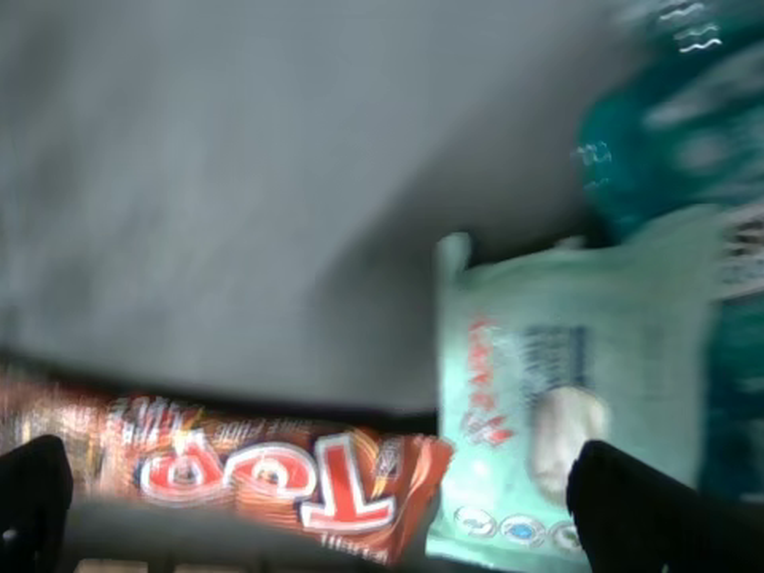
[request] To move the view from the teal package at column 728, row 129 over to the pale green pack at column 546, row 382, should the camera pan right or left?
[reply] left
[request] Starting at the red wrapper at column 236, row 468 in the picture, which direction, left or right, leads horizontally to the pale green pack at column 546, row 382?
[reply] right
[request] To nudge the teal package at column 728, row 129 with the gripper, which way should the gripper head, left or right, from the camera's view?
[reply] right
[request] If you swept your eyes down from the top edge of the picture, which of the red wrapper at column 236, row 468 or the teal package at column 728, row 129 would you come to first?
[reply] the teal package
